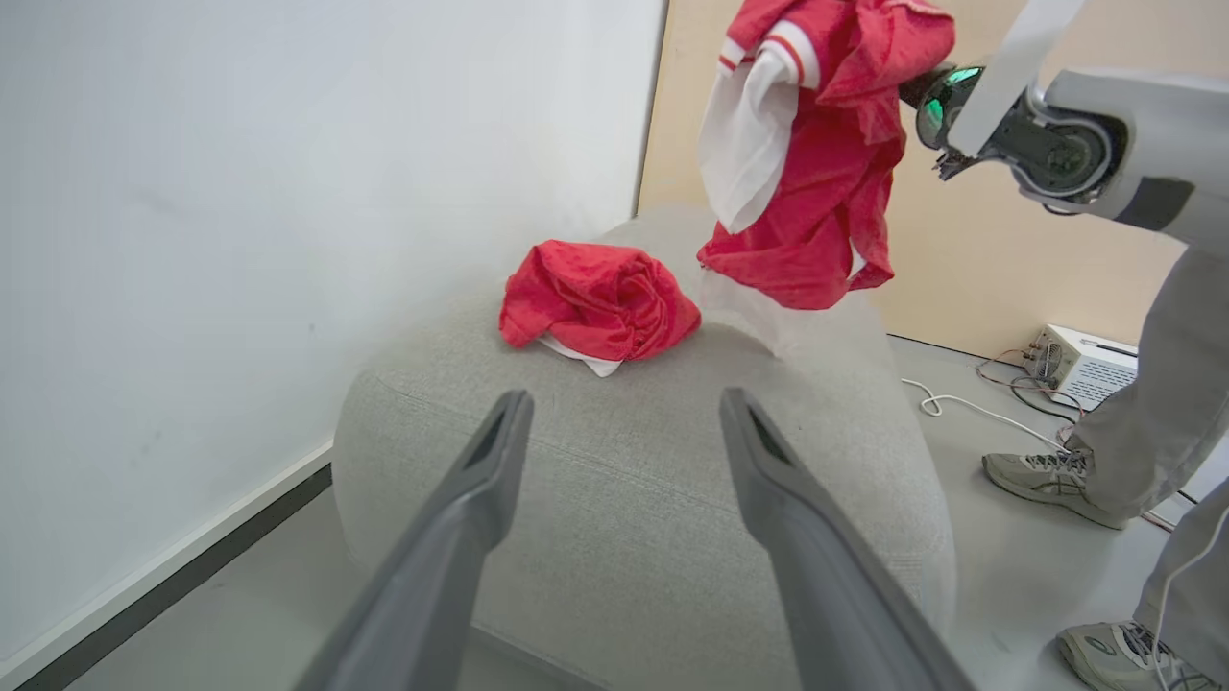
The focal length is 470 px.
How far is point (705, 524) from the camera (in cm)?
34.1
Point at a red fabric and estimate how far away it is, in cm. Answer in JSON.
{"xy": [595, 294], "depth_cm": 41.6}
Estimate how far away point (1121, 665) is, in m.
0.574
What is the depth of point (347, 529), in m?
0.476
